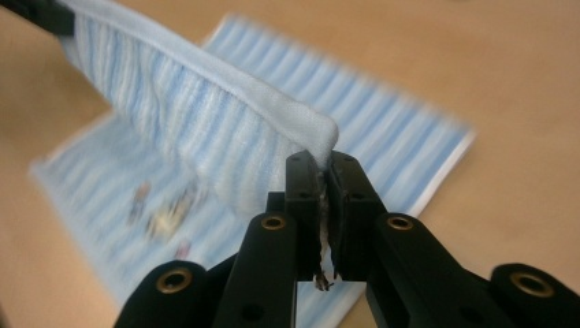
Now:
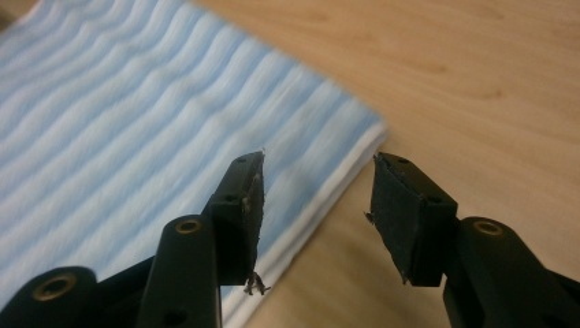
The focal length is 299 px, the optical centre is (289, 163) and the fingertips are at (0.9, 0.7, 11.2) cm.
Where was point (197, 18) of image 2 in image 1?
[319, 62]
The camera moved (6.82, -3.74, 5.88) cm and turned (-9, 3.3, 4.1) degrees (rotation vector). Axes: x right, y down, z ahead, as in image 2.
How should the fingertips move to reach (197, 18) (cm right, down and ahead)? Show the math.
Same point in image 1: (319, 62)
Lens distortion: small
With the camera's turn undone = (319, 62) rotated by (9, -3.3, -4.1) degrees = (294, 5)
Parallax in x = 294 - 197 = 97 px
Pixels from centre = 294 - 289 = 5 px
Depth = (focal length × move right - pixels from centre × move ahead) / parallax = (299 × 6.82 - 5 × 5.88) / 97 = (2039.18 - 29.4) / 97 = 2009.78 / 97 = 20.7 cm
Right of the camera ≈ -6.4 cm
Down from the camera ≈ -10.2 cm
From the fingertips = (right, down, depth) - fingertips = (-6.4, -10.2, 20.7) - (0.9, 0.7, 11.2) = (-7.3, -10.9, 9.5) cm
Between the fingers? no
